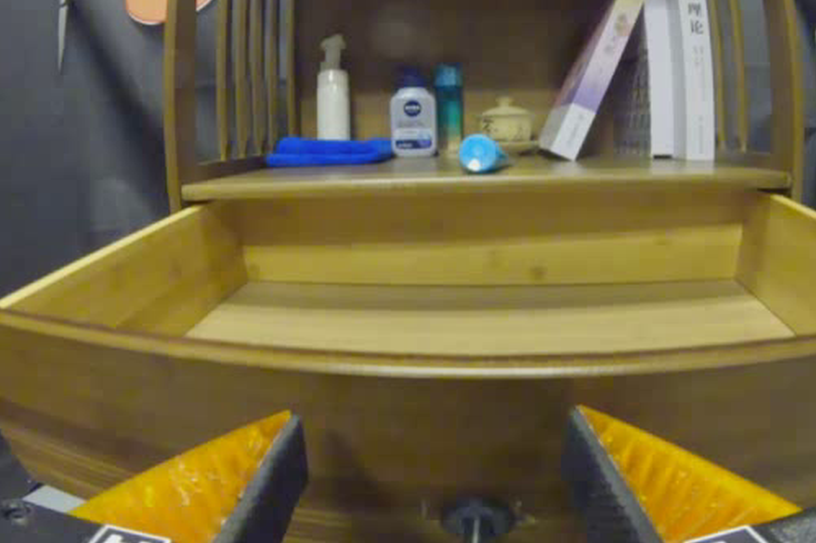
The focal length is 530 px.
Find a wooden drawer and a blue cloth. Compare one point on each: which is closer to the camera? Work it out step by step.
Wooden drawer: pixel (425, 314), depth ≈ 42.7 cm
Blue cloth: pixel (303, 151), depth ≈ 59.9 cm
Comparison: 42.7 < 59.9
Closer to the camera: wooden drawer
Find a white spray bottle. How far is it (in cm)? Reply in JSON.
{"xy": [332, 85], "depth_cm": 68.3}
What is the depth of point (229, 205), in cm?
46.6
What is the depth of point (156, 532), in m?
0.07
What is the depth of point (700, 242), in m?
0.45
